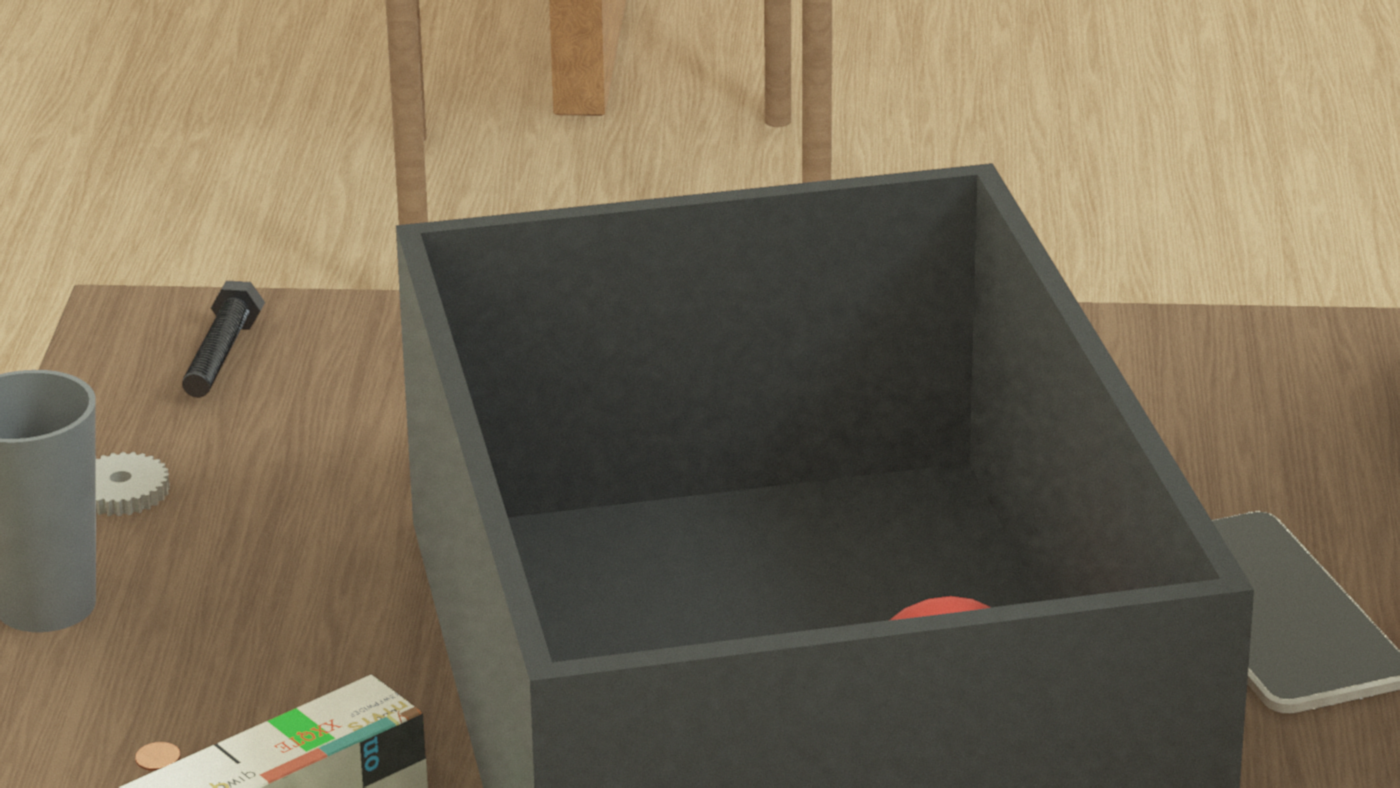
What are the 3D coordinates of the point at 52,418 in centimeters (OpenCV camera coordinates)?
(-31.5, 1.2, 183.4)

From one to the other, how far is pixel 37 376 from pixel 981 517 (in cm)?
47.5

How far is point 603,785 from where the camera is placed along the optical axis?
152.5 centimetres

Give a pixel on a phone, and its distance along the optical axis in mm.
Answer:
(1304,624), 1812 mm

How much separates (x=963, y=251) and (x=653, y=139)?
80.00 inches

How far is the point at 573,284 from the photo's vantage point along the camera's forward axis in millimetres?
1856

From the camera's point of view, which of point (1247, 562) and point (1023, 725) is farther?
point (1247, 562)

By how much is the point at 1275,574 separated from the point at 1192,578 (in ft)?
0.89

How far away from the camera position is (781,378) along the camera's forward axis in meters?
1.91

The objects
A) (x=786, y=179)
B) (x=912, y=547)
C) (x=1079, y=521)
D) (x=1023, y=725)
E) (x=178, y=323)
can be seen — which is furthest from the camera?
(x=786, y=179)

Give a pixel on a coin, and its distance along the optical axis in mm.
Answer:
[157,756], 1740 mm

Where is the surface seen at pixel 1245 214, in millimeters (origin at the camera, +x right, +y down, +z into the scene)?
(541, -178, 3745)

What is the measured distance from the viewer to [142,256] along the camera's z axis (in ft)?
12.13

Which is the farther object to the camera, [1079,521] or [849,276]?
[849,276]

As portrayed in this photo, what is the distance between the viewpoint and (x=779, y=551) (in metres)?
1.88

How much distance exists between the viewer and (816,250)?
187.5 cm

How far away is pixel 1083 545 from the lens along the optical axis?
1754 millimetres

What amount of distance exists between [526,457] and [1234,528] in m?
0.36

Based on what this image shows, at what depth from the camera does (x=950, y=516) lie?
1.91 metres
